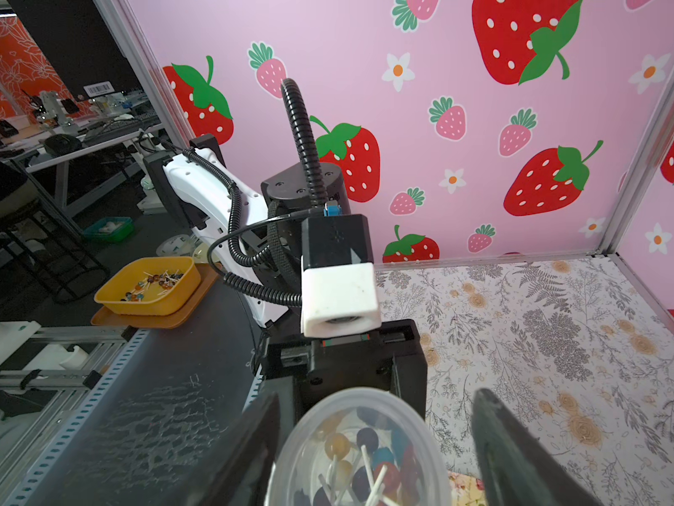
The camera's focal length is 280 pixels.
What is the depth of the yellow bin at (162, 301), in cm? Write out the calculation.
Physical size ~ 26.1 cm
Edges: (101, 287), (198, 285)
Size in the image = sqrt((198 - 101)**2 + (287 - 285)**2) = 97 px
Depth = focal length * physical size / size in the image = 280 * 26.1 / 97 = 75.3 cm
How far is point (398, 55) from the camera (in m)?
0.542
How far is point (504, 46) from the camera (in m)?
0.523
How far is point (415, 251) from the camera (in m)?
0.833
